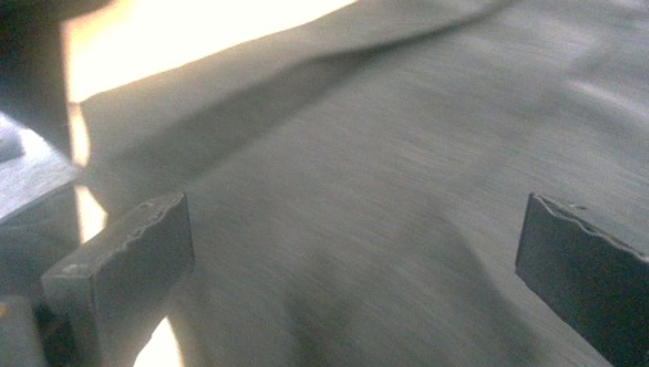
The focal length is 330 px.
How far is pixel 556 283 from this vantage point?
0.074 m

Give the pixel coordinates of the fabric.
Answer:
(383, 153)

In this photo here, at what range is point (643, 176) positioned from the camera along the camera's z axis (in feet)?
0.527

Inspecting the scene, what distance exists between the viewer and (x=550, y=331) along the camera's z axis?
0.131 meters

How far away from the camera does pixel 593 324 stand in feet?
0.220

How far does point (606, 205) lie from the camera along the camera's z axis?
15.5cm

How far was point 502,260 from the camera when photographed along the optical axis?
0.148 metres
